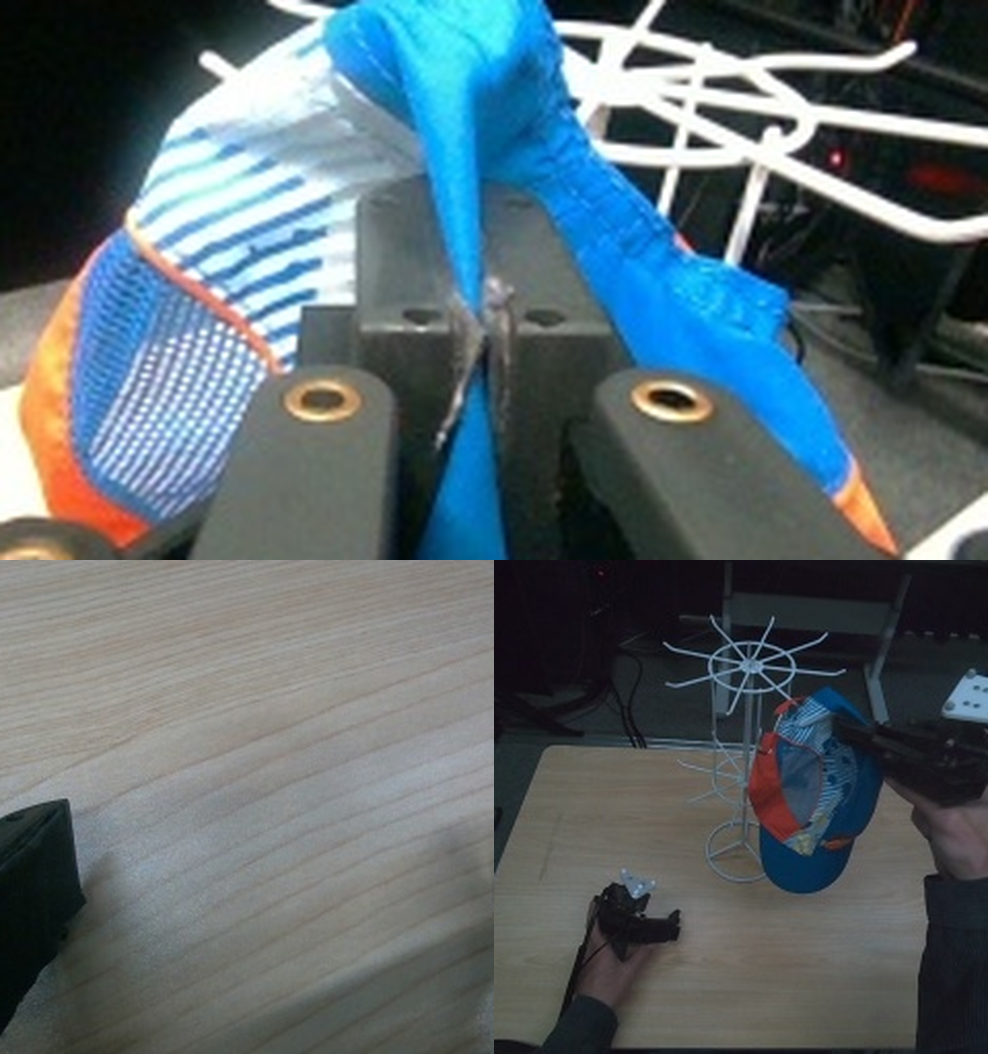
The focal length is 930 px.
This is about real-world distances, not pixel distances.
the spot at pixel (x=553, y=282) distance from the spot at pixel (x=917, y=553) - 1.73m
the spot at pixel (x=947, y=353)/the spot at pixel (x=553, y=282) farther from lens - The spot at pixel (x=947, y=353)
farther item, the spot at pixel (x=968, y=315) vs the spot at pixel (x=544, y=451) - The spot at pixel (x=968, y=315)
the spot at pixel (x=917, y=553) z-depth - 1.63m
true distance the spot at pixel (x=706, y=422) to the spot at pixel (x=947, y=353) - 2.34m
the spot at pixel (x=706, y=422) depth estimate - 0.07m
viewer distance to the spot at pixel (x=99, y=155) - 1.58m
